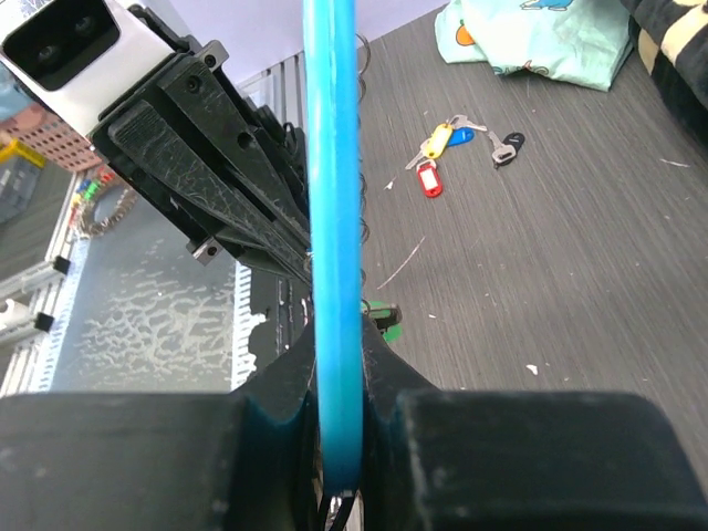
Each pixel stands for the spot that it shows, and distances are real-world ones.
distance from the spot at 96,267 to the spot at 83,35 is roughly 26.0 inches
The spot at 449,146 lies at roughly 21.1 inches from the camera.
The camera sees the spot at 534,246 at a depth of 16.9 inches.
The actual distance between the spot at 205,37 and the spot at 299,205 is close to 26.4 inches.
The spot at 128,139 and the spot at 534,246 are 14.7 inches apart.
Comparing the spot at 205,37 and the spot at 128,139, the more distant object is the spot at 205,37.
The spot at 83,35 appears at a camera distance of 6.8 inches.
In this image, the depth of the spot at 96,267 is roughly 29.2 inches.
